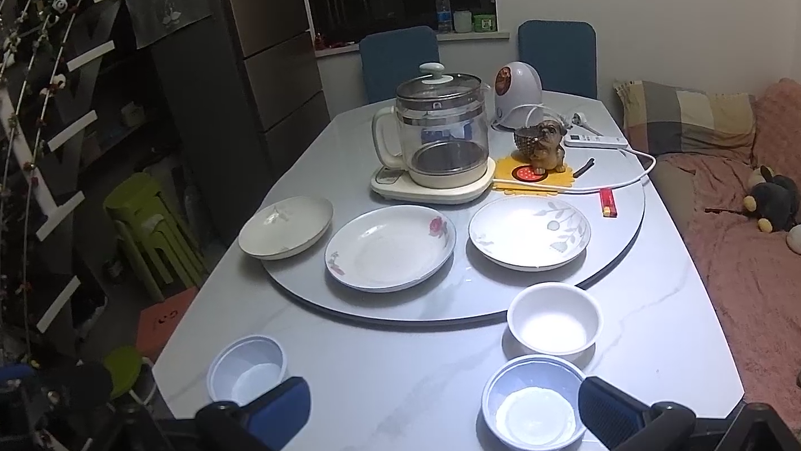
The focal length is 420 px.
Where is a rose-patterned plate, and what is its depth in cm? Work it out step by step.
Location: (389, 248)
Endpoints: (326, 265), (454, 233)
Size in the image = √((454 - 326)² + (265 - 233)²) = 132 px
True size ≈ 20.1 cm
Depth = focal length · true size / size in the image = 420 · 20.1 / 132 = 64.0 cm
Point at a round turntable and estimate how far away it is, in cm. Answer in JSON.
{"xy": [619, 248], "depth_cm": 62.3}
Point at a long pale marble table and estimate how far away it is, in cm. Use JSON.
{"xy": [416, 377], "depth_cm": 51.3}
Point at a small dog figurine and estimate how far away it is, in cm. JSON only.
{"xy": [543, 149], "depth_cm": 77.5}
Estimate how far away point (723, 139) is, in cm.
158.1
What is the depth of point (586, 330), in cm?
51.3
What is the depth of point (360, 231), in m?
0.683
